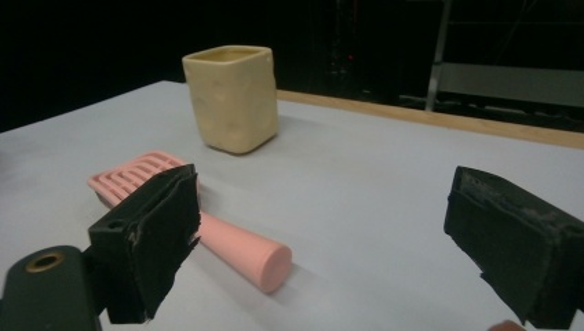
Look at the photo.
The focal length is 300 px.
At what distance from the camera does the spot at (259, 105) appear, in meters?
0.347 meters or so.
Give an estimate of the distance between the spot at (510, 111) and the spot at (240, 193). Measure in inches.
Roughly 74.8 inches in a straight line.
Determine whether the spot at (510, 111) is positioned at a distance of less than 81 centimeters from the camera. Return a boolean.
false
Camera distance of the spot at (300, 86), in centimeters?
It's 173.9 centimeters away.
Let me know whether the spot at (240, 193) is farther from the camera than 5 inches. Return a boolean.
true
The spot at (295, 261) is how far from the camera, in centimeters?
The spot at (295, 261) sits about 22.2 centimeters away.
